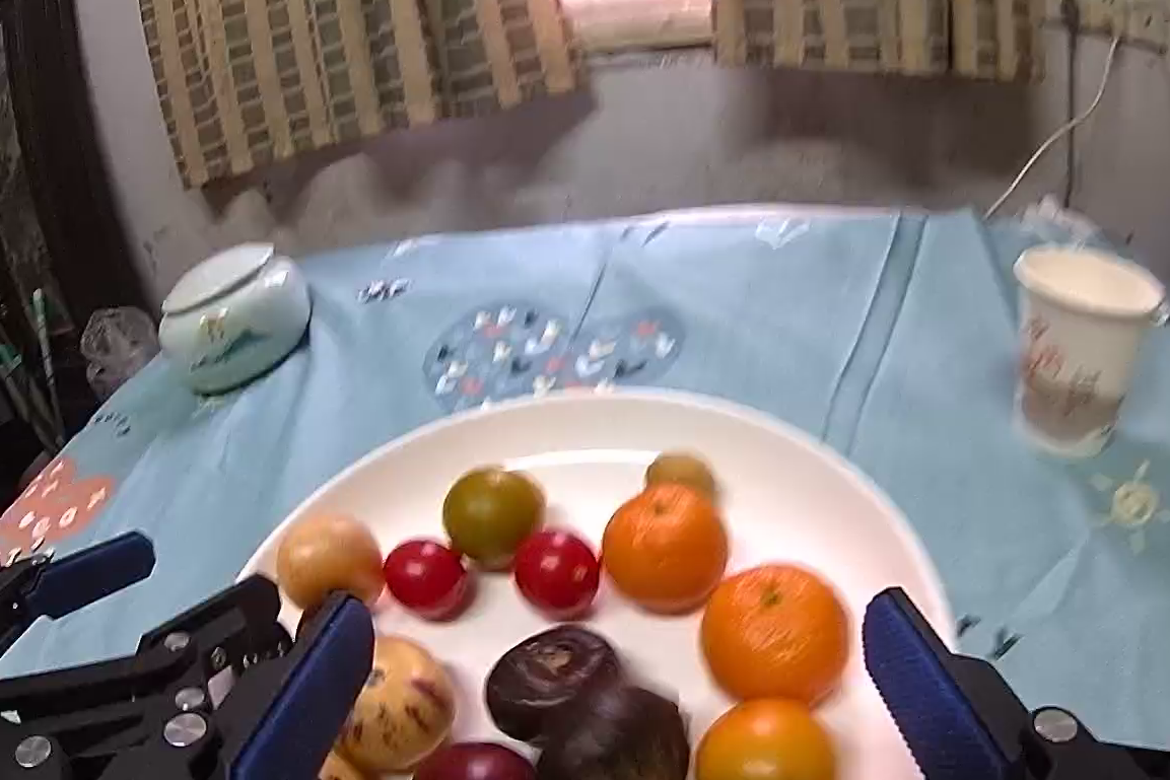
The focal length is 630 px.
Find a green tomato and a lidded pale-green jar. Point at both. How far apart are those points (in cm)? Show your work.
Green tomato: at (491, 514), depth ≈ 22.6 cm
Lidded pale-green jar: at (235, 325), depth ≈ 40.3 cm
Offset in the image plane ≈ 26.6 cm
Depth offset = 40.3 - 22.6 = 17.7 cm
Total distance = √(offset in the image plane² + depth offset²) = √(26.6² + 17.7²) = 32.0 cm
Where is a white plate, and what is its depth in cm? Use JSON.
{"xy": [834, 472], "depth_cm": 22.1}
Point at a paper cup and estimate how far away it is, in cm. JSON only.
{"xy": [1078, 360], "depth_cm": 21.1}
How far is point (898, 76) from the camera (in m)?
0.77
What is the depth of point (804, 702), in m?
0.16
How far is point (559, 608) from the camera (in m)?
0.21
